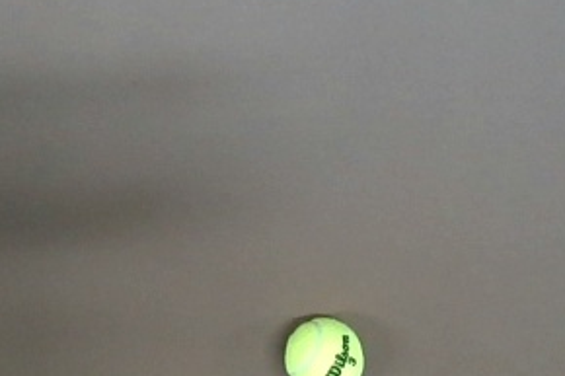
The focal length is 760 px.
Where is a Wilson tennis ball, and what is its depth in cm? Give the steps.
Pixel: (322, 349)
Opposite edges: (285, 359), (363, 359)
Size in pixels = 363 − 285 = 78 px
Actual size ≈ 6.7 cm
Depth = focal length × actual size ÷ size in pixels = 760 × 6.7 ÷ 78 = 65.3 cm
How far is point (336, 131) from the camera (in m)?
0.645
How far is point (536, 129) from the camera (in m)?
0.643
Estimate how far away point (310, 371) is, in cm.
64.0
